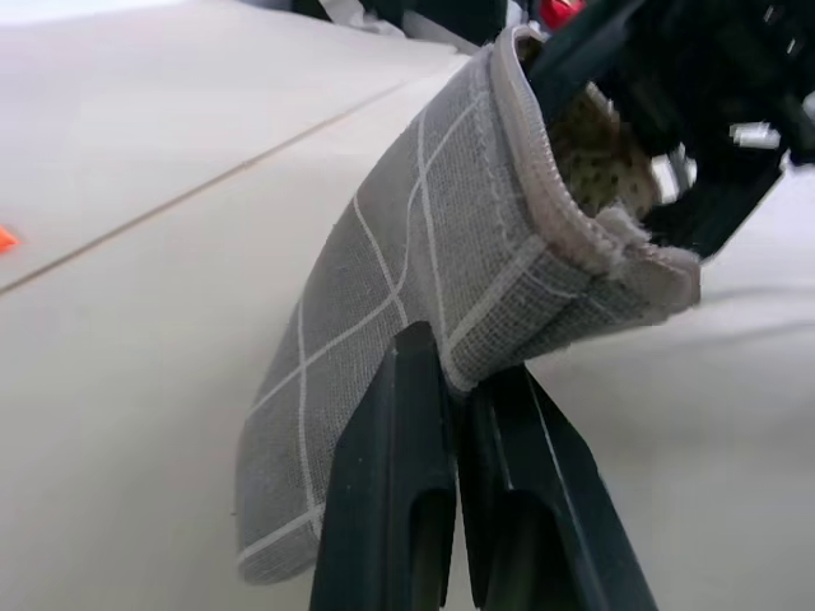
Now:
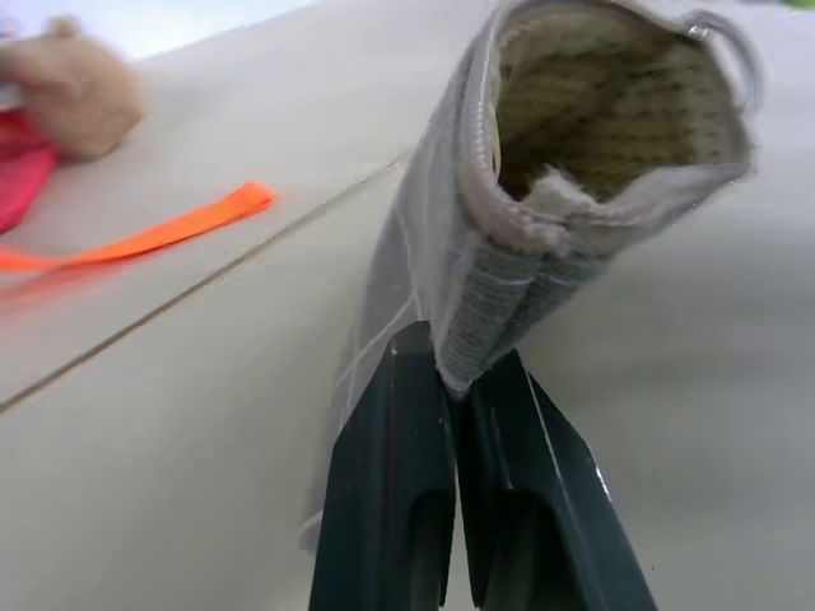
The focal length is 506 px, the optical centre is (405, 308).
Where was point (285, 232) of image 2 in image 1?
[29, 274]
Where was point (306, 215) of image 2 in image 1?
[58, 254]
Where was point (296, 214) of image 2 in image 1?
[45, 253]
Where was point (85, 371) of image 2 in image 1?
out of view
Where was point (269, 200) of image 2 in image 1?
[13, 235]
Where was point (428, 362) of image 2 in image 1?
on the gripper
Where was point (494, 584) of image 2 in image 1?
on the gripper
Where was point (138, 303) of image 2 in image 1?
out of view
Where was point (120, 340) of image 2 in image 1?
out of view
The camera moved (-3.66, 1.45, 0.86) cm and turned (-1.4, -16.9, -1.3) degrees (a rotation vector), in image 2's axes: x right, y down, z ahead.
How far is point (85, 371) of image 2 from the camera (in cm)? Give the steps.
Same point in image 1: out of view, so can't triangulate
Estimated depth: about 19.8 cm
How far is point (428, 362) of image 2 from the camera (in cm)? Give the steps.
Same point in image 1: it moves with the camera, so can't triangulate
Estimated depth: about 6.9 cm
